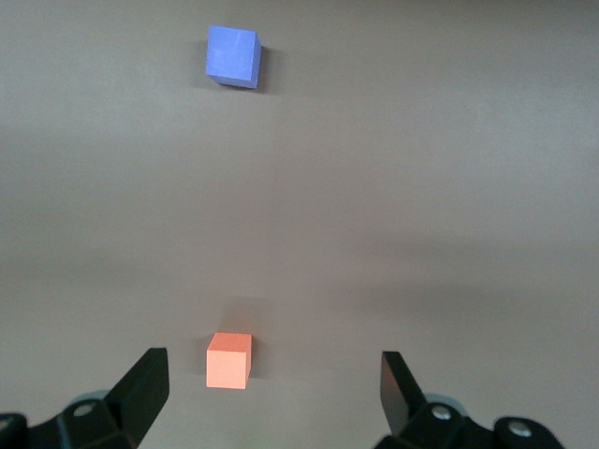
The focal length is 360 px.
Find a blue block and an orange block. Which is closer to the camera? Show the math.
Blue block: pixel (234, 49), depth ≈ 45.9 cm
Orange block: pixel (229, 350), depth ≈ 55.7 cm
Depths: 45.9 < 55.7
Closer: blue block
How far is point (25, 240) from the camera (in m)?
0.57
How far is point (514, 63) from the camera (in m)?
0.52
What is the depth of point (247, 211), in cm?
56.3
